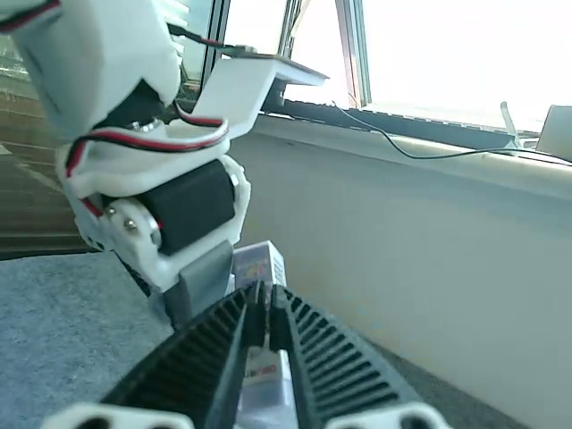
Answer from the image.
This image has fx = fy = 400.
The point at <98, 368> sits 38.3 cm from the camera.
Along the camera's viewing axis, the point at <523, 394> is 42.2 cm out.
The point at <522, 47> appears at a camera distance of 71.4 cm.
